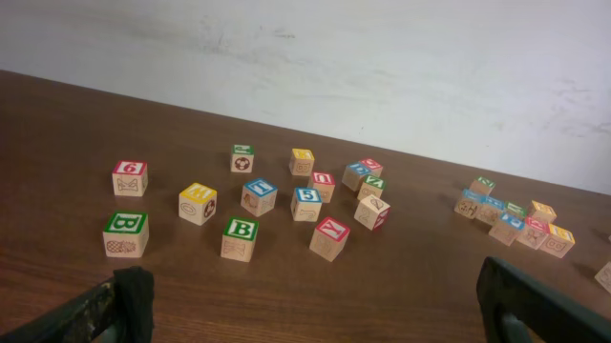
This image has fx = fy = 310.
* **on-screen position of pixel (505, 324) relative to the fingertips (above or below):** below
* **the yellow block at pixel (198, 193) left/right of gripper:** left
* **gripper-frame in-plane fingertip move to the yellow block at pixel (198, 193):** left by 119 mm and down by 99 mm
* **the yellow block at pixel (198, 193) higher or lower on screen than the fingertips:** higher
